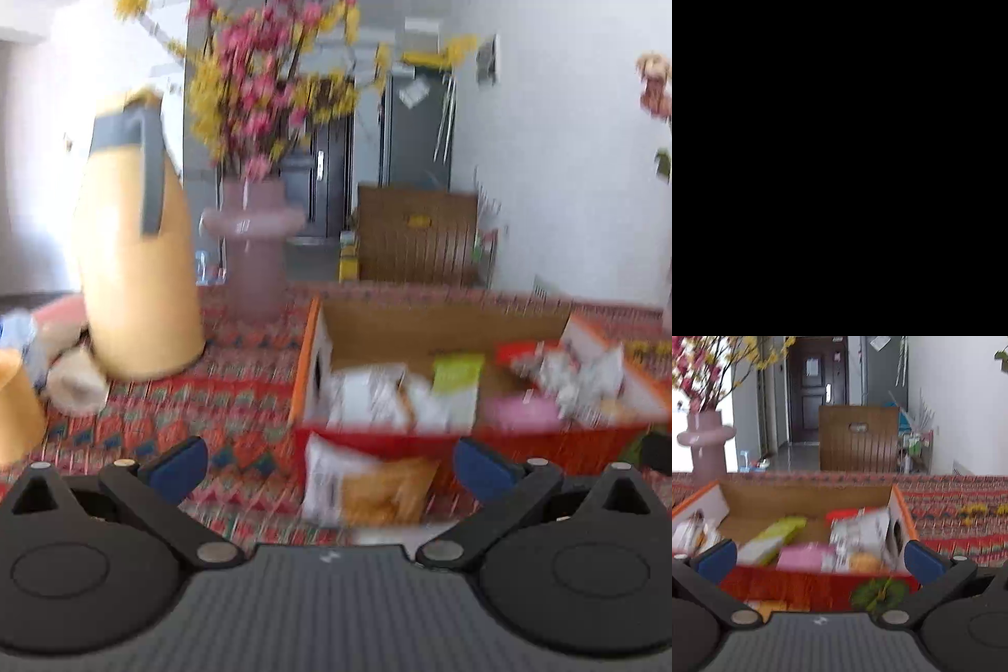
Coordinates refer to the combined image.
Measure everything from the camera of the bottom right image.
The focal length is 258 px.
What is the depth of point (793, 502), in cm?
45.7
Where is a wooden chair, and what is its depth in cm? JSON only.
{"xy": [859, 439], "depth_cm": 123.1}
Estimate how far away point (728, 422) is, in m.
2.78
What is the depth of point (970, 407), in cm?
122.0
